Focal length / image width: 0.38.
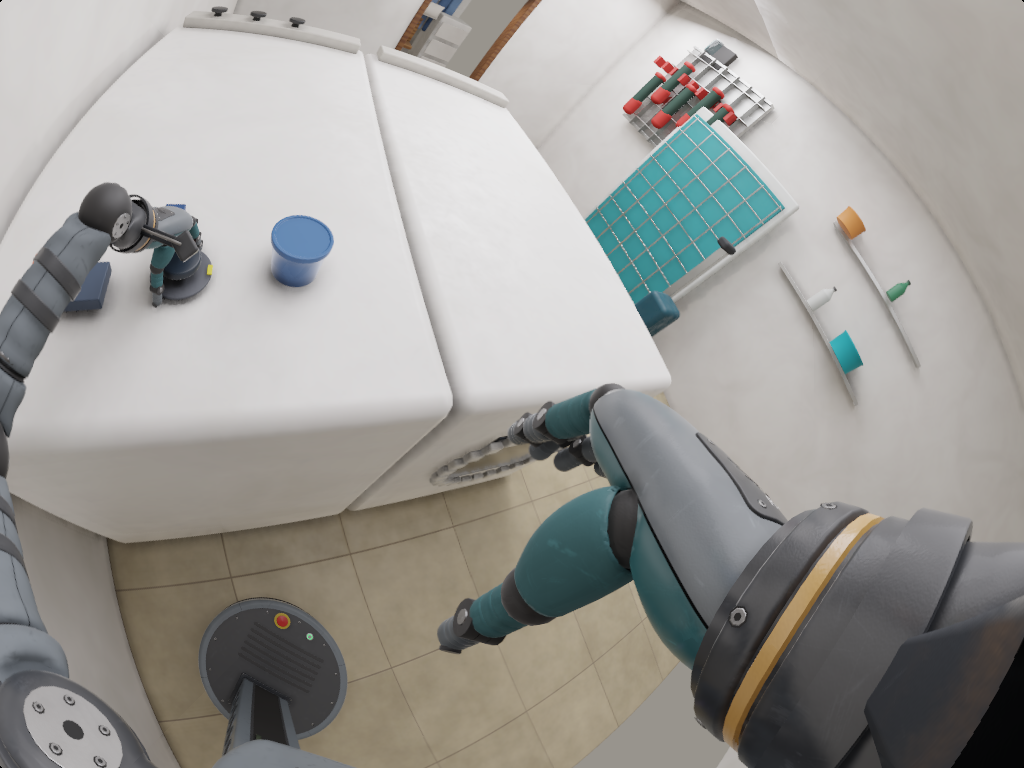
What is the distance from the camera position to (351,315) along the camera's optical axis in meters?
0.567

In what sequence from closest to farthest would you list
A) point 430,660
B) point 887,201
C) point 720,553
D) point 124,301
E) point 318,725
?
point 720,553
point 124,301
point 318,725
point 430,660
point 887,201

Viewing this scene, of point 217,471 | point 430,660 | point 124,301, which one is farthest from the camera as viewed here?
point 430,660

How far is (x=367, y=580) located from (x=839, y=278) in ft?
10.633

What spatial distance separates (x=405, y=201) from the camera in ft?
2.611

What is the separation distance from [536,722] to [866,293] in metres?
3.166

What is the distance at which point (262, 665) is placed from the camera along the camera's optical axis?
0.692 meters

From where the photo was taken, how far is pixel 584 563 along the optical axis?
0.091m

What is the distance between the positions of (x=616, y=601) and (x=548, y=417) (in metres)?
2.046

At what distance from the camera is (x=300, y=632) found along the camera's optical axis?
810mm

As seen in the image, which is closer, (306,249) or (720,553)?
(720,553)

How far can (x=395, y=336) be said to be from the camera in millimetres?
600

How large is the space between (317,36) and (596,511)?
179.9 cm

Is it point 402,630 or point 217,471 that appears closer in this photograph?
point 217,471

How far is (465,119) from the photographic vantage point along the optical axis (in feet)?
4.074

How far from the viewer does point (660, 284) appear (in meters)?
2.847

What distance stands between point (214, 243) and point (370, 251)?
0.289 meters

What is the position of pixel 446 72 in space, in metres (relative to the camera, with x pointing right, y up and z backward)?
(-0.298, 1.418, -1.334)

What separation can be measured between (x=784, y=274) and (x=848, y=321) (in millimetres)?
597

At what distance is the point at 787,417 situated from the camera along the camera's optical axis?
7.591 ft

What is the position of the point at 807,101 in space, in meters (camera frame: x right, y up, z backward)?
(2.317, 2.215, -1.788)

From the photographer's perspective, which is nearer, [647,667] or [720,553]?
[720,553]

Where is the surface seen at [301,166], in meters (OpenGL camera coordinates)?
(-0.448, 0.463, -0.643)
